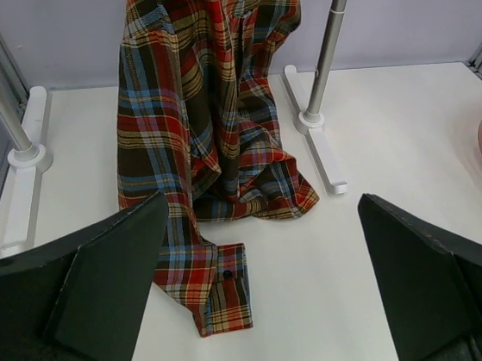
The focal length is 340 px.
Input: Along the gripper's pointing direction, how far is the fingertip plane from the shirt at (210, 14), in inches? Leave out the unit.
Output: 7.7
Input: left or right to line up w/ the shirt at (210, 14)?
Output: left
